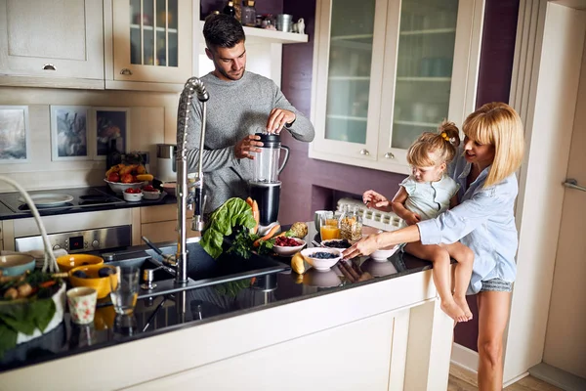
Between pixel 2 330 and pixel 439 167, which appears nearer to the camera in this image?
pixel 2 330

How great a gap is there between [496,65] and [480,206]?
1.32 m

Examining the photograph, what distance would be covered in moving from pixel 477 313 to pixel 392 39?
170 cm

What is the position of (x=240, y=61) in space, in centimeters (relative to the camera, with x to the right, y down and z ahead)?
(-23, -59, 237)

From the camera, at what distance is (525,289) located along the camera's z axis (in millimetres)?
2982

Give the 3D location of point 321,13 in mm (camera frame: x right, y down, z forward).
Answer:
(202, -1280, 3793)

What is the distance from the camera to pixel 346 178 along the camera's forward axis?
3.79 metres

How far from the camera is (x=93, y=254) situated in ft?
5.50

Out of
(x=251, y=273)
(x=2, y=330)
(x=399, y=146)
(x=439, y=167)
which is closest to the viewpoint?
(x=2, y=330)

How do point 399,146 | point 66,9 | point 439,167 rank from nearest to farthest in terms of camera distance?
point 439,167 < point 66,9 < point 399,146

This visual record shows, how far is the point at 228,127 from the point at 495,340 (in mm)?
1454

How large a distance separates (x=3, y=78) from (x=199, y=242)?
1605 millimetres

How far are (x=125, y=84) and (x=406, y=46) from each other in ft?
5.48

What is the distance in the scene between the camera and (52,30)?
9.18 feet

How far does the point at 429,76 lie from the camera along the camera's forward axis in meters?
3.14

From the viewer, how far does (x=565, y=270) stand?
307cm

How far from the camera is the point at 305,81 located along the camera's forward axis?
4.03 m

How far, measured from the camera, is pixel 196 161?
2.30m

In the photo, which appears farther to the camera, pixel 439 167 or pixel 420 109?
pixel 420 109

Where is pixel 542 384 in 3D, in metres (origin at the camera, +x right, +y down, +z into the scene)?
(1.41, 1.07, 3.04)

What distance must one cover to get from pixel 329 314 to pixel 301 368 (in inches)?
11.3

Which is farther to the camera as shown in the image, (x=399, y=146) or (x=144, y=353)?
(x=399, y=146)

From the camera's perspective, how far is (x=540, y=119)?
274 cm
